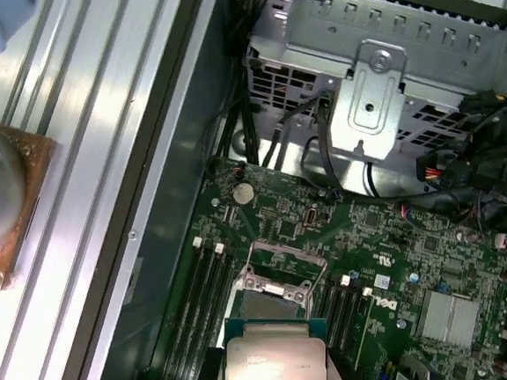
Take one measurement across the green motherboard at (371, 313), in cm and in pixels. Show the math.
True size ≈ 30.2 cm
Edge pixels: (178, 267), (499, 345)
Apparent size = √((499 - 178)² + (345 - 267)²) = 330 px
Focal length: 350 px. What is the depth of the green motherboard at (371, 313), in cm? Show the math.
Depth = focal length · true size / apparent size = 350 · 30.2 / 330 = 32.0 cm
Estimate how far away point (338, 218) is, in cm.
32.7
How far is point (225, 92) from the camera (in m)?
0.329
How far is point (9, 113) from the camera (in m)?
0.362
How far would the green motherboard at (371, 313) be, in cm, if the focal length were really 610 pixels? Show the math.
Depth = focal length · true size / apparent size = 610 · 30.2 / 330 = 55.8 cm
